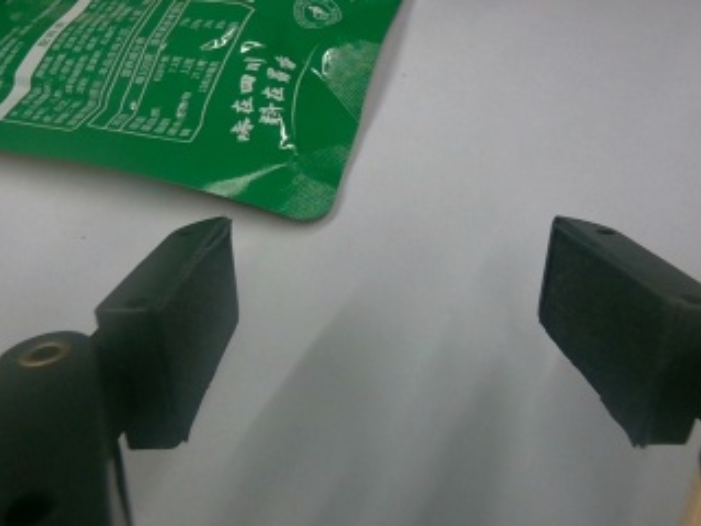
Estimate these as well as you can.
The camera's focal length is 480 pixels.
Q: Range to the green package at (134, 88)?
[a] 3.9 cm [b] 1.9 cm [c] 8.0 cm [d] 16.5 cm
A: [d]
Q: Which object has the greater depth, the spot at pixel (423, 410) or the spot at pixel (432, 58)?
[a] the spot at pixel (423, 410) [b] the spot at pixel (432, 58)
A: [b]
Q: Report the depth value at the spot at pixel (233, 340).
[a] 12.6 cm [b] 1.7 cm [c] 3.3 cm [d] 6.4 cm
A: [a]
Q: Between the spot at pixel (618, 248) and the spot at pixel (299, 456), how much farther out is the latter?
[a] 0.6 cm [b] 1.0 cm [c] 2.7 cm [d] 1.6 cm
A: [c]
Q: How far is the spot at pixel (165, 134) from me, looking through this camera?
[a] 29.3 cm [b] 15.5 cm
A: [b]
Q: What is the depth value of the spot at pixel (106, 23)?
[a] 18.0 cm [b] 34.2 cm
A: [a]
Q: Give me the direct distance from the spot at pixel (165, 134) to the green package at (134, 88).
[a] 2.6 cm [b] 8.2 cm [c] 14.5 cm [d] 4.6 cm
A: [a]
